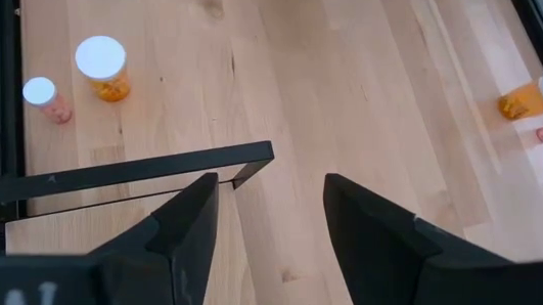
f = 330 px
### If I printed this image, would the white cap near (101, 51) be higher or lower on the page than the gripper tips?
higher

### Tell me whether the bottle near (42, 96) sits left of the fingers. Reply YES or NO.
YES

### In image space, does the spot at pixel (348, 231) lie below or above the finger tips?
below

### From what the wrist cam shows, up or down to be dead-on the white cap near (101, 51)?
up

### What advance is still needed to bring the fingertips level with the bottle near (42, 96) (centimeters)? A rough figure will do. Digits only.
20

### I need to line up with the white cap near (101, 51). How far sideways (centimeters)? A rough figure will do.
left: 14

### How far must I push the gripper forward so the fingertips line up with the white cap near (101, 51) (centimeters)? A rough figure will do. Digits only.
23

